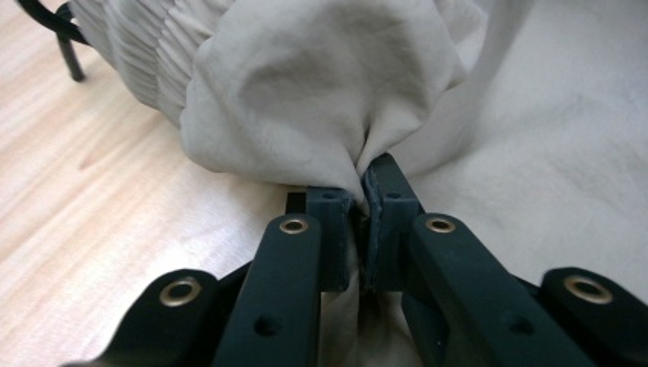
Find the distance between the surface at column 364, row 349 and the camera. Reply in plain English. The camera is 3.8 inches from the surface at column 364, row 349.
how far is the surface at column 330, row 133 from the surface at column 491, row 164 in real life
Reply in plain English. Around 2.9 inches.
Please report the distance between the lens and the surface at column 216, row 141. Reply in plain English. Approximately 3.5 inches.
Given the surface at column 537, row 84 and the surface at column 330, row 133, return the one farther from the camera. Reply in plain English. The surface at column 537, row 84, it's more distant.
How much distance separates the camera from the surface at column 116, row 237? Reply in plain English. The surface at column 116, row 237 sits about 5.3 inches away.
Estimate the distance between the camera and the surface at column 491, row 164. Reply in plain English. The surface at column 491, row 164 sits about 5.0 inches away.
